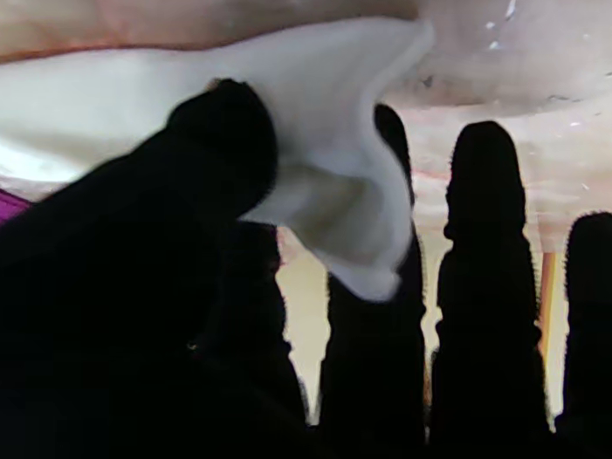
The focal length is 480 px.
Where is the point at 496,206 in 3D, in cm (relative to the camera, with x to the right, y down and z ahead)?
(4.7, -0.6, 11.1)

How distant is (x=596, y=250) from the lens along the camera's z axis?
0.115m

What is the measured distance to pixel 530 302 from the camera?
11.0 cm

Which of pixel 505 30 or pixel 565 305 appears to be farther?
pixel 565 305

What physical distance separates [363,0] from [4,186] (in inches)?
10.77

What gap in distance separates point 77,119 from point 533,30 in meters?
0.137

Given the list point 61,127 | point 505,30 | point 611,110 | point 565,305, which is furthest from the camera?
point 565,305

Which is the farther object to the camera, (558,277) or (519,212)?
(558,277)

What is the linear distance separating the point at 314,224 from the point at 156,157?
4.6 cm

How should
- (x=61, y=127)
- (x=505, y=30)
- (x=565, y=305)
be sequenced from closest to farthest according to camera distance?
(x=505, y=30) < (x=61, y=127) < (x=565, y=305)

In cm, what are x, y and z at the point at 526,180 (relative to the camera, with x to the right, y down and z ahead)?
(10.0, -2.2, 20.5)

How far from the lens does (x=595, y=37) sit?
3.92 inches

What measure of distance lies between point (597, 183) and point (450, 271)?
13.0 centimetres

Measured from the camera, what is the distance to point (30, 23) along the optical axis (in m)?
0.125

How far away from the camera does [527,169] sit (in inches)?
7.53

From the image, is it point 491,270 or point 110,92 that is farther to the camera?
point 110,92

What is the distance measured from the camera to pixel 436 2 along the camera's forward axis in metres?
0.097

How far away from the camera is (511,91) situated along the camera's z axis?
0.128 m

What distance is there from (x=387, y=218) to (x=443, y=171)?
0.108 m

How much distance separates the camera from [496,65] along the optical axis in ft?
0.384

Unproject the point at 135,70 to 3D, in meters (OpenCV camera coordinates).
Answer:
(-0.045, -0.043, 0.135)

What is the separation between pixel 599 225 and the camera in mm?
116

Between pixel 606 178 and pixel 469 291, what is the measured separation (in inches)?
4.89
